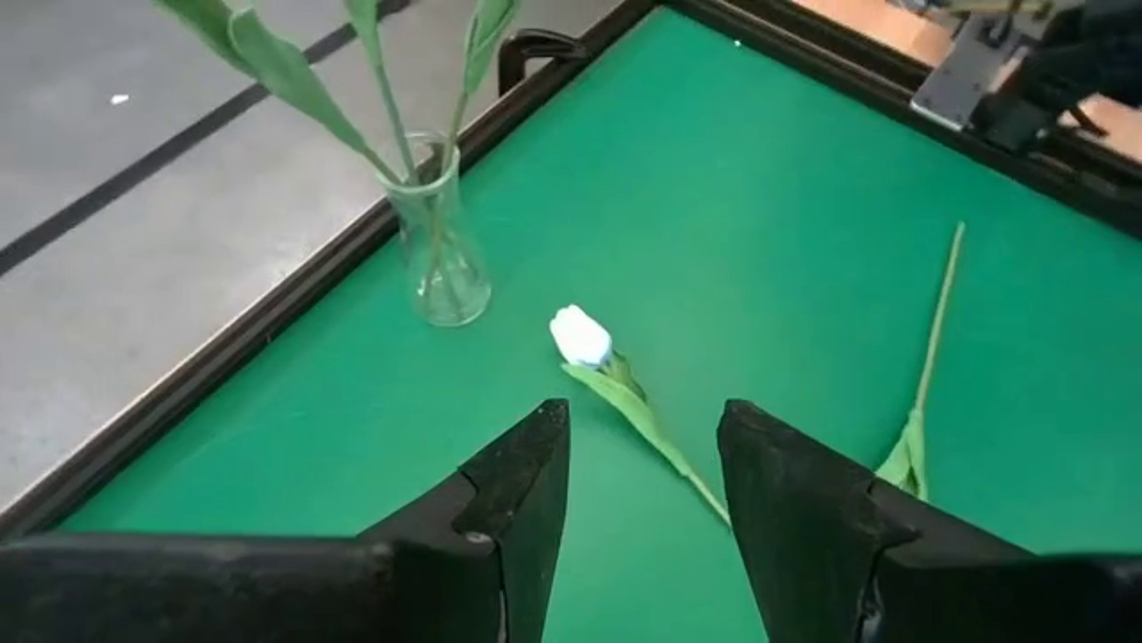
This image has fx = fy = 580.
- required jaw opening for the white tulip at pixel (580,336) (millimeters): 47
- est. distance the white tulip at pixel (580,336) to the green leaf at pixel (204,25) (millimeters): 273
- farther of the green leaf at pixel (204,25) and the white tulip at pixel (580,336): white tulip
